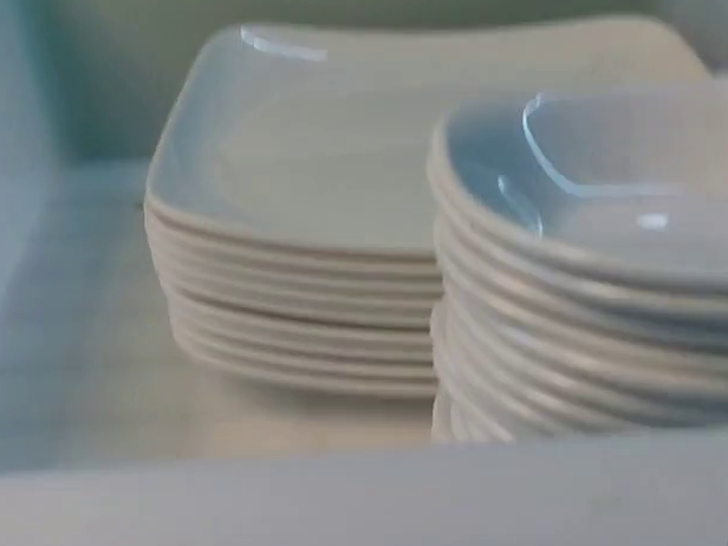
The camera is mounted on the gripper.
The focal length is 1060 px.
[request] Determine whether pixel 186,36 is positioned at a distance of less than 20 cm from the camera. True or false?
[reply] false
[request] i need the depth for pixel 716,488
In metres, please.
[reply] The camera is 0.147 m from pixel 716,488.
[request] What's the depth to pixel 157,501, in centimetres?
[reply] About 14.7 cm.
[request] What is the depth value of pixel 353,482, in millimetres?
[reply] Its depth is about 149 mm.
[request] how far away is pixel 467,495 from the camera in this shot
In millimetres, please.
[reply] Around 147 mm.
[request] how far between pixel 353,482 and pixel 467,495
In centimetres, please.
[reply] About 1.6 cm.
